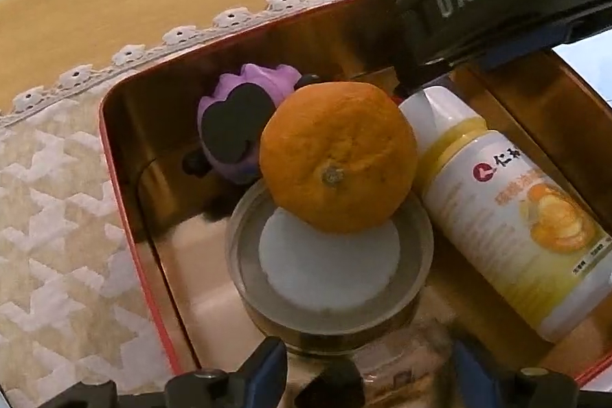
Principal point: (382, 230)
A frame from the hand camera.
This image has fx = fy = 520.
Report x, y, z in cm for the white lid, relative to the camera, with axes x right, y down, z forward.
(2.3, -4.5, 19.6)
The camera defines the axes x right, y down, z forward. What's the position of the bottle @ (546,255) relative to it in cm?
(5.8, 1.0, 16.6)
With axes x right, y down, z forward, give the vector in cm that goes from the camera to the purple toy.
(-5.3, -4.2, 18.8)
